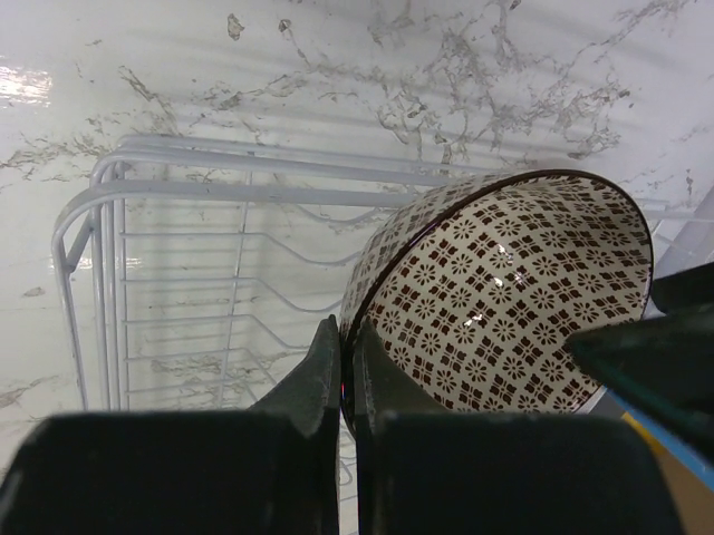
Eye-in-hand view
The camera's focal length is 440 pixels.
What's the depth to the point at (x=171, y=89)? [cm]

~21.5 centimeters

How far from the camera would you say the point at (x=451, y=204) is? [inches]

~4.8 inches

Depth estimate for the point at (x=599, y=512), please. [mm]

~29 millimeters

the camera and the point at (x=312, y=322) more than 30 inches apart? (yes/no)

No

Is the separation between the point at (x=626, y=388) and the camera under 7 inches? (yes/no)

Yes

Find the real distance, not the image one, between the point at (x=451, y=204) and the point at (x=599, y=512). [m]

~0.099 meters

